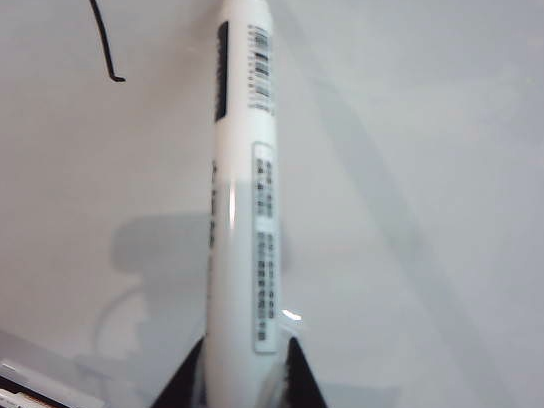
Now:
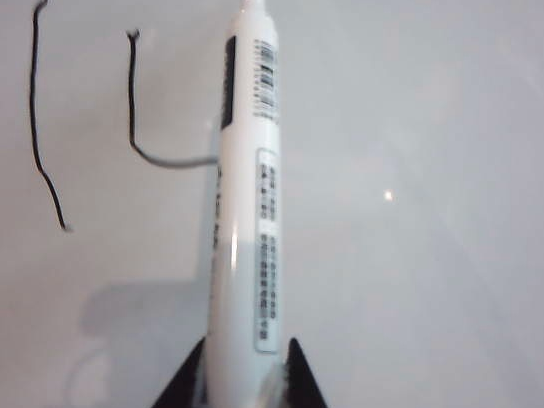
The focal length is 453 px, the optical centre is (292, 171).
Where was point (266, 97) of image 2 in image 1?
moved
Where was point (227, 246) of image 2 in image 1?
moved
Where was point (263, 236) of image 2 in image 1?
moved
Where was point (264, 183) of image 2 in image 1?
moved
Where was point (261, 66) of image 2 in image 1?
moved
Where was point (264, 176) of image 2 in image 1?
moved
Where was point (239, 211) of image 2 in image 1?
moved
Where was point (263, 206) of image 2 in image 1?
moved
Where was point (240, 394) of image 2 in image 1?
moved
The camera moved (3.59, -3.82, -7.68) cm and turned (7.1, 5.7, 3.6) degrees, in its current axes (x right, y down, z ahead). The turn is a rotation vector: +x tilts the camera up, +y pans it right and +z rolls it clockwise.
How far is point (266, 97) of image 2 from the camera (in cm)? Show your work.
Match in image 1: it moved, so can't triangulate
Estimated depth ≈ 11.8 cm
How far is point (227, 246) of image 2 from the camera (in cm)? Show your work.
Match in image 1: it moved, so can't triangulate
Estimated depth ≈ 9.7 cm
